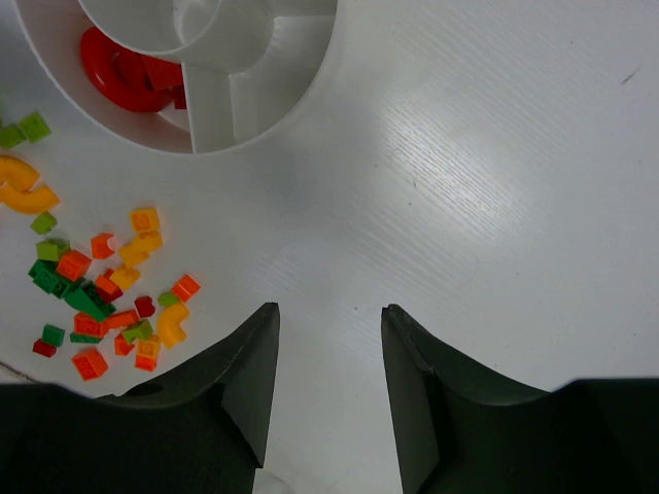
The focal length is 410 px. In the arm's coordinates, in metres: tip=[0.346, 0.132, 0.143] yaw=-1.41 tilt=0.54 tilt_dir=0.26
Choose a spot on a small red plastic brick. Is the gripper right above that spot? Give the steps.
Small red plastic brick: pixel (39, 347)
Going straight down, the gripper lands at: (343, 213)
Offset right in the image ≈ -0.261 m
Offset up in the image ≈ -0.120 m
Image right, in the arm's axes = (cos(yaw), sin(yaw)) = (cos(-1.41), sin(-1.41)) = (0.160, -0.987)
Image up, in the arm's axes = (-sin(yaw), cos(yaw)) = (0.987, 0.160)
Move = offset right × image right + offset up × image up = -0.261 × (0.160, -0.987) + (-0.120) × (0.987, 0.160) = (-0.160, 0.238) m
Goal = tip + move = (0.346, 0.132) + (-0.160, 0.238) = (0.186, 0.370) m
Distance to move = √((-0.160)² + 0.238²) = 0.287 m
Lined up (within 0.02 m)? 0.287 ≥ 0.02, so no
